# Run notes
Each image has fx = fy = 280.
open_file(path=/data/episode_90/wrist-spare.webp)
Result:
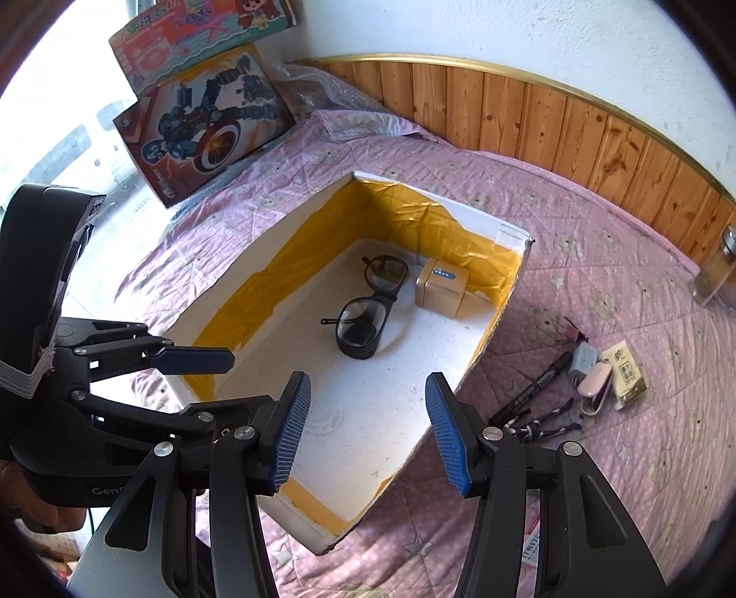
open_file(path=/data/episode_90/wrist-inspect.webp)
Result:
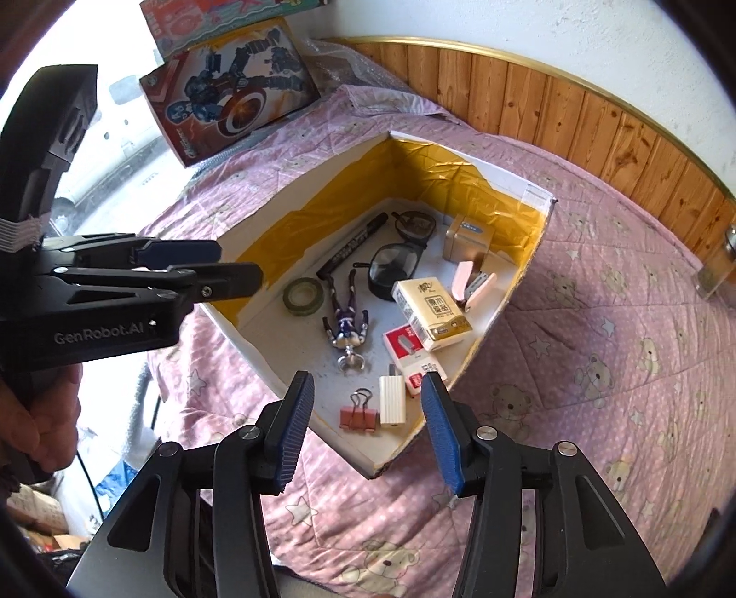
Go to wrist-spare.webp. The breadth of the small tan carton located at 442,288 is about 0.054 m.
